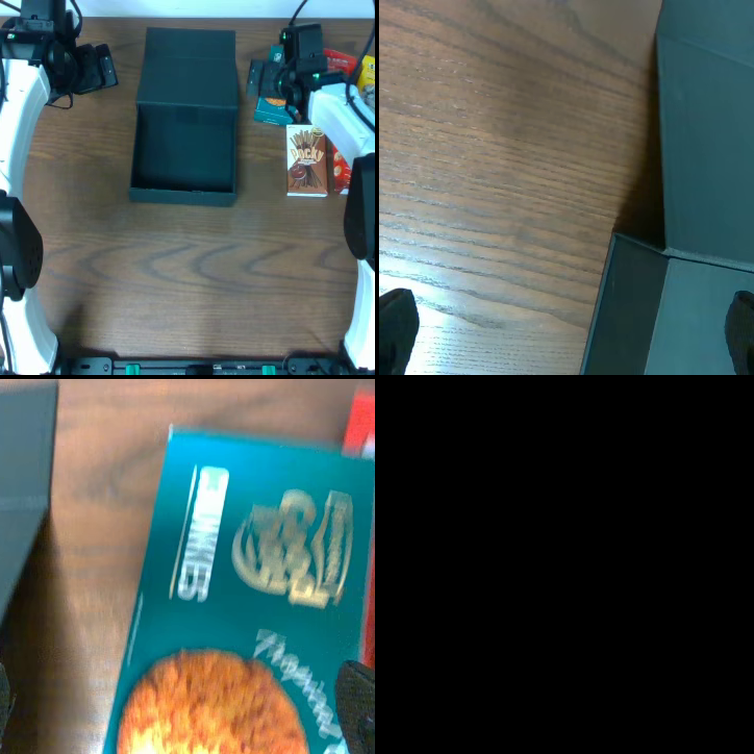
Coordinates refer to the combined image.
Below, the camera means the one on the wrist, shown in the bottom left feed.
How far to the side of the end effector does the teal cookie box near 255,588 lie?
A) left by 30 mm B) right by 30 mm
B) right by 30 mm
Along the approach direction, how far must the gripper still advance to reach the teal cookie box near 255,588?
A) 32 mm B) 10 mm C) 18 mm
A) 32 mm
